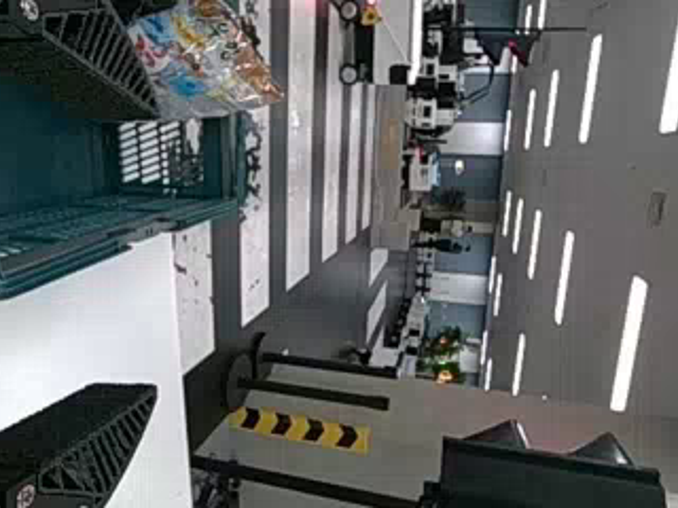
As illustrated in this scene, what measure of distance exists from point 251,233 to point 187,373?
2.931 feet

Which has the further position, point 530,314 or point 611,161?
point 530,314

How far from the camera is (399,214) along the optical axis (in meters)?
8.08

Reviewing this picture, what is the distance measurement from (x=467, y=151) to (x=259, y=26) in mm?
12279

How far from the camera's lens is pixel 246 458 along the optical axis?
268.1 cm

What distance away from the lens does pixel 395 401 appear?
2.89 m

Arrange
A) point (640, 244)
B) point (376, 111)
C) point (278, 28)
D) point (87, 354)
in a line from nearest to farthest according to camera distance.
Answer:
point (87, 354)
point (278, 28)
point (640, 244)
point (376, 111)

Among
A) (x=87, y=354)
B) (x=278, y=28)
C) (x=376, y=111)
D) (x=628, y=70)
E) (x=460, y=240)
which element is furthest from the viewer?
(x=460, y=240)

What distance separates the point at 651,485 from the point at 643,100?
3703mm

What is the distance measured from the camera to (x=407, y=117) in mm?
8904

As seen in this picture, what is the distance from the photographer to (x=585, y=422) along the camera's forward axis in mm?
2711

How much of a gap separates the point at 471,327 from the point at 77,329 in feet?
48.36

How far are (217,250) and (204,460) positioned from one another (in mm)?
983

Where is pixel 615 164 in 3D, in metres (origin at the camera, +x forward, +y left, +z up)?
(4.643, -2.782, 0.909)

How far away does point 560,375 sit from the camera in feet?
19.14

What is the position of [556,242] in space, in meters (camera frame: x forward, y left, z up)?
(6.779, -3.183, 0.172)

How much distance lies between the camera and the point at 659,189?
3602 mm

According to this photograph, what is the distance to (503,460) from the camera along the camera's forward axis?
1.64 metres

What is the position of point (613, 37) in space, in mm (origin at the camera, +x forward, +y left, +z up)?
(5043, -3010, 2389)

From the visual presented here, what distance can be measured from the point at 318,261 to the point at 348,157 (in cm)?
139.0

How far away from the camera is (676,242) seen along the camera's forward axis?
3.26 meters

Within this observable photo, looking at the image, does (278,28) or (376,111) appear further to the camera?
(376,111)

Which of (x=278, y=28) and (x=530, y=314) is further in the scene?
(x=530, y=314)
